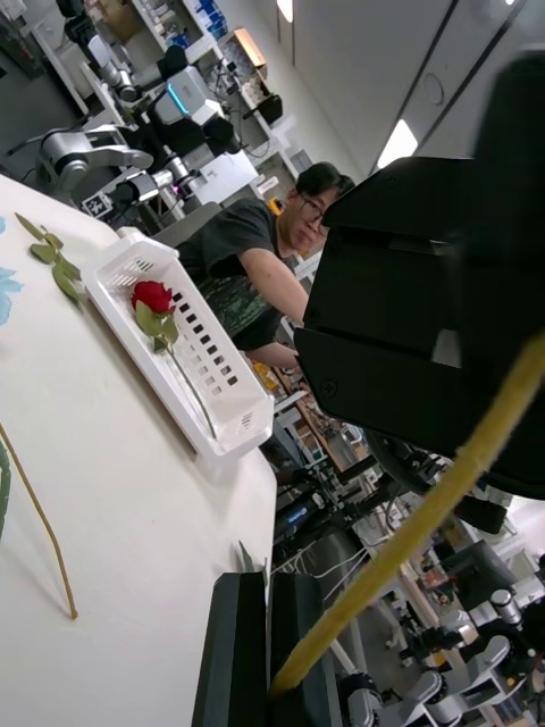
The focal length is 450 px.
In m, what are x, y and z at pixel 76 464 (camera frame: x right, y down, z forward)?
(-0.182, 0.094, 0.417)

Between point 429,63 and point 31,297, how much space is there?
12.486ft

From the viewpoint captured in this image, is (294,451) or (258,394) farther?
(294,451)

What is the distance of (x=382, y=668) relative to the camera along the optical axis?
3.437 metres

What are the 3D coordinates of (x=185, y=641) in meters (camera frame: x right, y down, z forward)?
(-0.078, 0.258, 0.409)

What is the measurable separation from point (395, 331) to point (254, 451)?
959 millimetres

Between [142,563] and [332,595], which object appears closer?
[142,563]

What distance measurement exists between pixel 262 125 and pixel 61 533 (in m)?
6.142

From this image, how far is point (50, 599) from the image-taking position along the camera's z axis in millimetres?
304

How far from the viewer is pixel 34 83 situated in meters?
4.461

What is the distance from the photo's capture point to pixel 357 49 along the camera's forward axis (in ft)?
13.464

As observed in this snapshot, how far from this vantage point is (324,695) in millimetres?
82

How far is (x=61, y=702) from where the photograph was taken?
26.8 centimetres

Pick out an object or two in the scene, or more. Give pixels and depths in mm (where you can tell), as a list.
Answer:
- red rose (152, 298): 782 mm
- yellowish stem (397, 556)

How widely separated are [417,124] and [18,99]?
11.173 ft

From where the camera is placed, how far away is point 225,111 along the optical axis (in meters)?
2.111

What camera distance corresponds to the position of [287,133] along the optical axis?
18.691ft

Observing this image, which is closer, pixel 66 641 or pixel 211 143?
pixel 66 641
